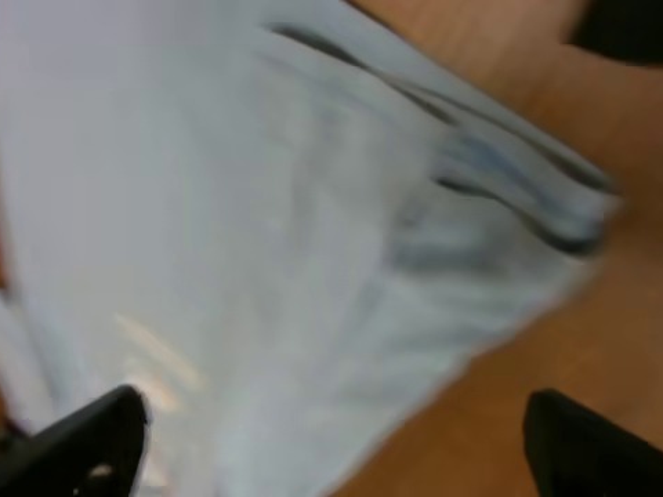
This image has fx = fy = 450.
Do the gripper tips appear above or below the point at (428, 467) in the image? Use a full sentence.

The gripper tips appear above the point at (428, 467) in the image.

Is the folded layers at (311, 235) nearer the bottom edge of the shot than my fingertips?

No.

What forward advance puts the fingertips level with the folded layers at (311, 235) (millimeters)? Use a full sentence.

The fingertips would draw even with the folded layers at (311, 235) after a forward move of 113 millimeters.

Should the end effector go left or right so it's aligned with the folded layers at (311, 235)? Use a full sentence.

To reach the folded layers at (311, 235), the hand has to go left.

